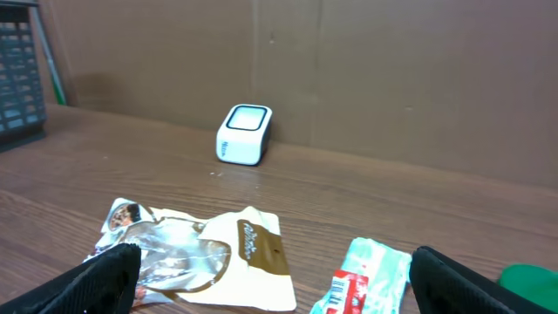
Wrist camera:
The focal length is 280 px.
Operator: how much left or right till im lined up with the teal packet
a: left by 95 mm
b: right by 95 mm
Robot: b
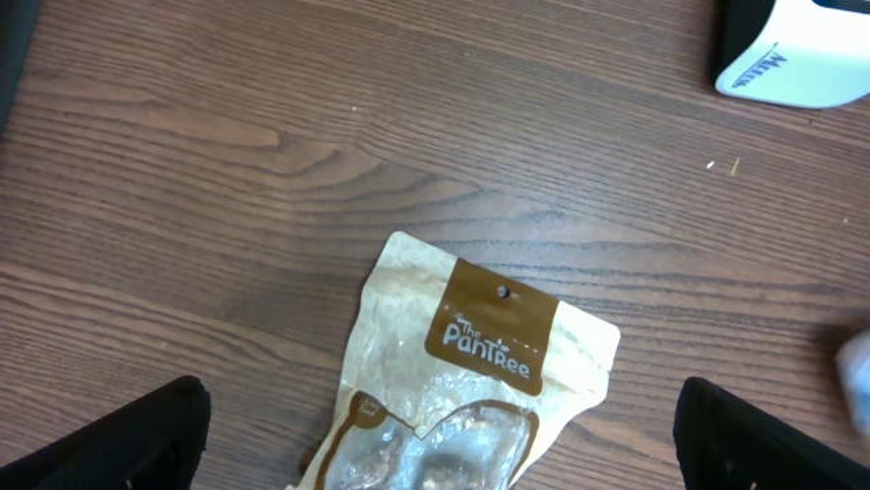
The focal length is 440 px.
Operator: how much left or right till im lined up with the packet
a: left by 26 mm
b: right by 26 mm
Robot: b
